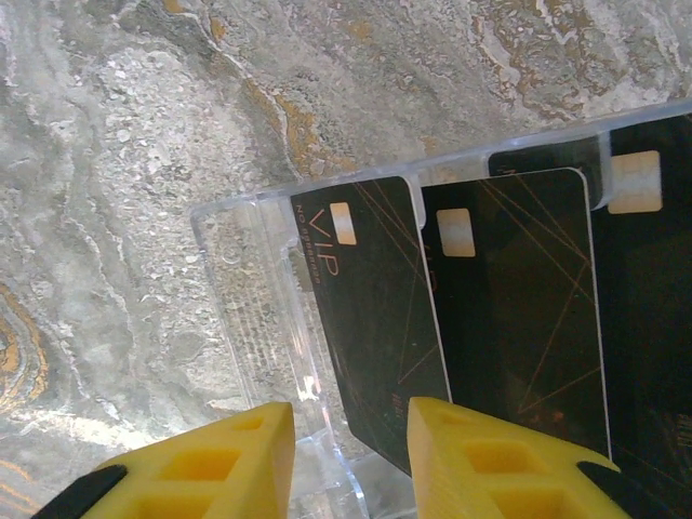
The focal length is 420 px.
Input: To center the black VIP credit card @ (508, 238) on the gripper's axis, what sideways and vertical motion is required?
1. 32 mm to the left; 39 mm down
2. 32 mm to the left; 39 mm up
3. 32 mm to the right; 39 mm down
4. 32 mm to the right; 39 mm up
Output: 4. 32 mm to the right; 39 mm up
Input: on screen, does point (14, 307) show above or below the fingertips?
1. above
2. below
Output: 1. above
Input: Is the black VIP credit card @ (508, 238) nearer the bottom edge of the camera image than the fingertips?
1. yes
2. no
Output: 2. no
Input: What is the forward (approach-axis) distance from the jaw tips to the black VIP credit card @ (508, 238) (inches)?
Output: 0.4 in
